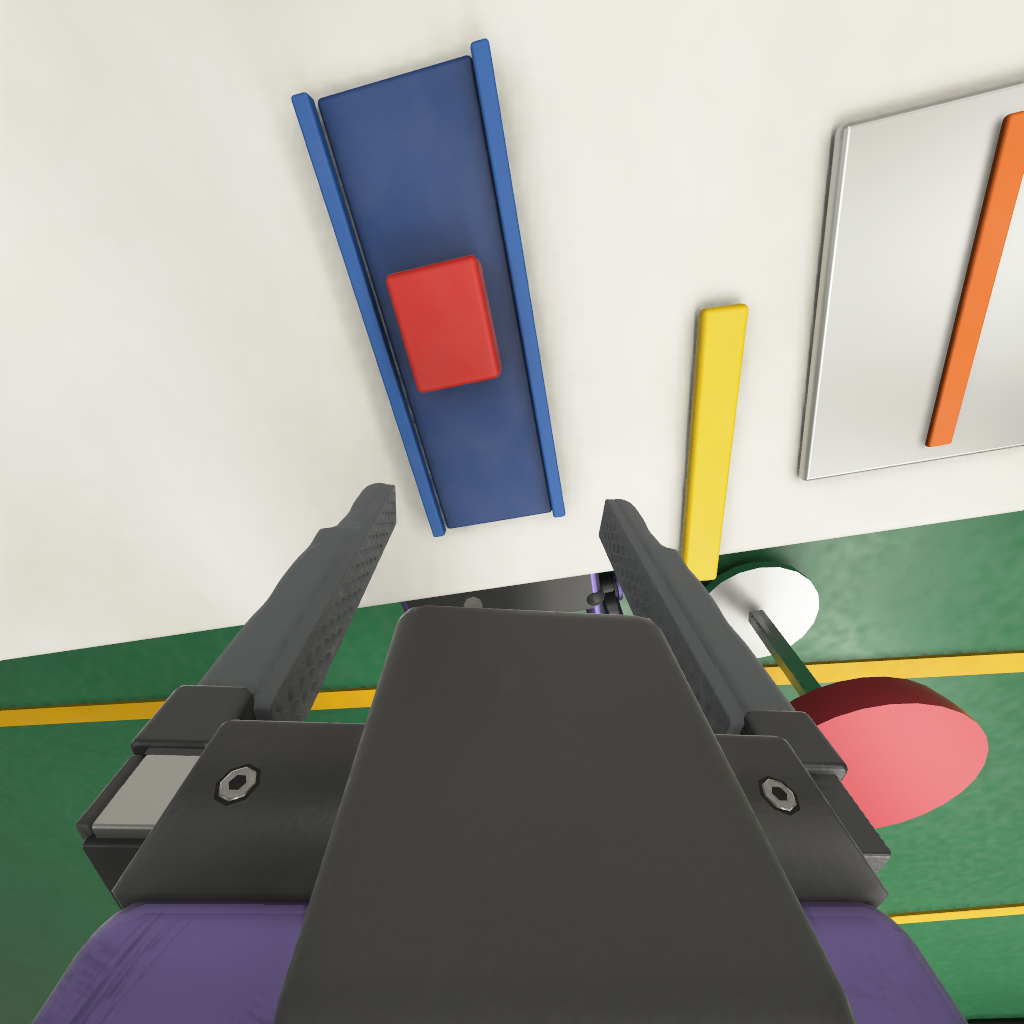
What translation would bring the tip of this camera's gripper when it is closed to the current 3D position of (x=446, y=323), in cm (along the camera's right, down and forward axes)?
(-3.5, -11.4, 9.0)

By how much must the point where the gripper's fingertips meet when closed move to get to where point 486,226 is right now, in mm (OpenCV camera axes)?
(-11, -175, 93)

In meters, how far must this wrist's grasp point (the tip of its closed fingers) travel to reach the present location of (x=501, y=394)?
0.162

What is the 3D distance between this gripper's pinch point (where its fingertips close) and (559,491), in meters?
0.166

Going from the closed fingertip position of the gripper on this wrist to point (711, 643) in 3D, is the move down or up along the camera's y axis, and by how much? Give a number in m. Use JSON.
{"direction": "down", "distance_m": 0.030}

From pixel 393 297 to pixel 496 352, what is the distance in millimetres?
68

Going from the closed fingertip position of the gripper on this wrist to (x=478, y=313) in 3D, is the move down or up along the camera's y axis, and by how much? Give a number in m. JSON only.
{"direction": "up", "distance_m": 0.119}

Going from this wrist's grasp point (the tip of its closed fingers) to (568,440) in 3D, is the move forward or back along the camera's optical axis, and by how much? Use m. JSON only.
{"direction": "forward", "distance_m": 0.163}

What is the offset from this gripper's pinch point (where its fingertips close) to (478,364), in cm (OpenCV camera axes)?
(-1.7, -9.3, 10.1)

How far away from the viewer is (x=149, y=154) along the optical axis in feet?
0.846

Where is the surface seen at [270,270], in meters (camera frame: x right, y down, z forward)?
(-0.161, -0.161, 0.284)

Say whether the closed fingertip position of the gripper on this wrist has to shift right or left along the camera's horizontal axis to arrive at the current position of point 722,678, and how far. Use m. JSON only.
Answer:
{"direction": "right", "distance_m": 0.047}

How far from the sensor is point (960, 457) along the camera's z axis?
0.329 meters

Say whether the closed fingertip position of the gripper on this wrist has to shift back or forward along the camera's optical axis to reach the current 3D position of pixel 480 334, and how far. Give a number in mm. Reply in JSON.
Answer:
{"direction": "forward", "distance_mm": 93}

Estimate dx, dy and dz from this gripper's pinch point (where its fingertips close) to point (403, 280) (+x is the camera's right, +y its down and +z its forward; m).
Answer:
(-0.059, -0.135, 0.081)

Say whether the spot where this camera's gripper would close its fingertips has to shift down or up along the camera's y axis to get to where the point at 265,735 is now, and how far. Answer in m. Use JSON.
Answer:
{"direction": "down", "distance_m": 0.030}

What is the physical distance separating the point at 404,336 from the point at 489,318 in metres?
0.054

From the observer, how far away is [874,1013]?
3.7cm

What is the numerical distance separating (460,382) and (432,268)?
0.065m

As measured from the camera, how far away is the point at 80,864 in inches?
88.46
